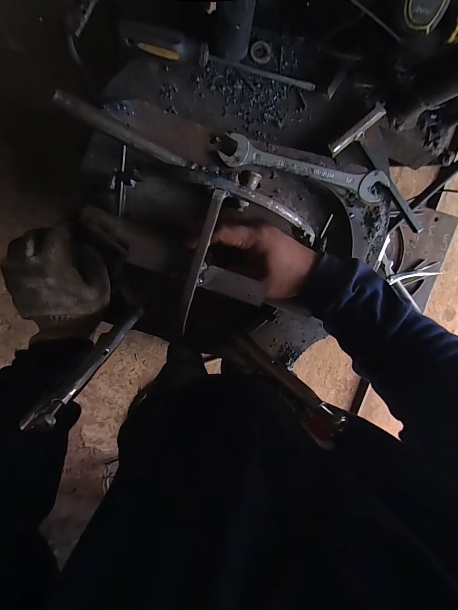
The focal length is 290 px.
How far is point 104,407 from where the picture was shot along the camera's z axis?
4.156 feet

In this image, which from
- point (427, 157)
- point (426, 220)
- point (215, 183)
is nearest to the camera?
point (215, 183)

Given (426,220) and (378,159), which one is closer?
(378,159)

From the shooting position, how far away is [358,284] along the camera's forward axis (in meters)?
0.290

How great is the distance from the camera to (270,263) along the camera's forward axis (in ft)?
0.959

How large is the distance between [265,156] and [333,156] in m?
0.094

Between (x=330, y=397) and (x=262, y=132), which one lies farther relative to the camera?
(x=330, y=397)

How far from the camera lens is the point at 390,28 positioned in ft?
1.101

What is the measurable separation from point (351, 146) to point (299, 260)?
21.5cm

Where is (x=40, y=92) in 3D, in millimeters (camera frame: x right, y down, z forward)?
(-697, -789, 1086)

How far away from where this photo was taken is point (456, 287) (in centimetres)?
129.3

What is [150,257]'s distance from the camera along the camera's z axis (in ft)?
0.933

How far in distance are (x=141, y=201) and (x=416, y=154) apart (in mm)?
411

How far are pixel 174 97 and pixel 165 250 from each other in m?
0.237

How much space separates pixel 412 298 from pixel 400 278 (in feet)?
0.192

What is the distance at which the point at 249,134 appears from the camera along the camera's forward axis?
0.395 meters

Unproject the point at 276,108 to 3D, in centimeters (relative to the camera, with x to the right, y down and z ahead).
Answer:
(6.4, -26.3, 39.2)

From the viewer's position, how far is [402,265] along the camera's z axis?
2.328 ft

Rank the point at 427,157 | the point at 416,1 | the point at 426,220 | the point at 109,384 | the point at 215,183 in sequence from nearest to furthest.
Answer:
the point at 215,183 < the point at 416,1 < the point at 427,157 < the point at 426,220 < the point at 109,384

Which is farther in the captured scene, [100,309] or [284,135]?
[284,135]

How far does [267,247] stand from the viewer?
289mm

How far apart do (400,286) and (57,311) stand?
69.9 cm

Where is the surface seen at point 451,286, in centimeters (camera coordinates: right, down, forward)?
(97.8, -8.1, 128.9)
